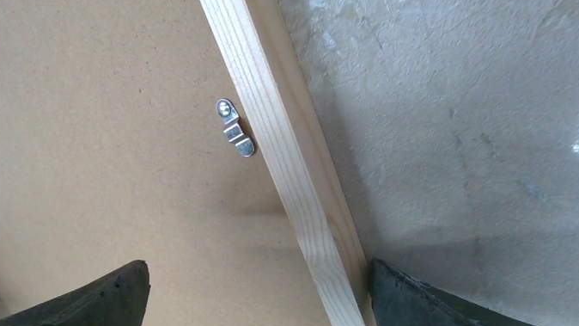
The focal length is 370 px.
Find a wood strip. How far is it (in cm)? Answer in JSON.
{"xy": [243, 14], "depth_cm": 11.0}
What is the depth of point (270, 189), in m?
0.153
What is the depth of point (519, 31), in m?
0.096
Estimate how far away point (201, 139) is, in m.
0.158
